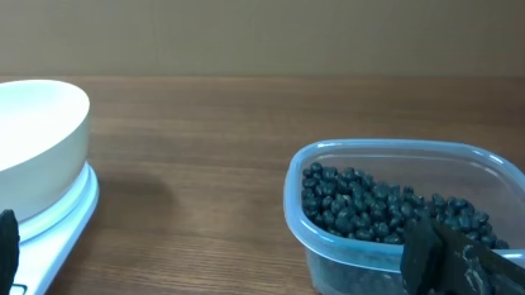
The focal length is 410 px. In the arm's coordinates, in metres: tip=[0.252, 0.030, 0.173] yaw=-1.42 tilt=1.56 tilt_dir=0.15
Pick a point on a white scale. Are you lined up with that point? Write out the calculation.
White scale: pixel (51, 229)
Going straight down, the gripper lands: below the picture
Gap right in the picture ≈ -0.144 m
Gap up in the picture ≈ 0.175 m
Picture right, in the arm's axes = (cos(yaw), sin(yaw)) = (cos(-1.42), sin(-1.42)) = (0.150, -0.989)
Picture up, in the arm's axes = (-sin(yaw), cos(yaw)) = (0.989, 0.150)
Move = gap right × picture right + gap up × picture up = -0.144 × (0.150, -0.989) + 0.175 × (0.989, 0.150) = (0.151, 0.169) m
New position = tip + move = (0.252, 0.030) + (0.151, 0.169) = (0.403, 0.199) m
Distance to move = √(0.151² + 0.169²) = 0.227 m
Lined up (within 0.02 m)? 0.227 ≥ 0.02, so no
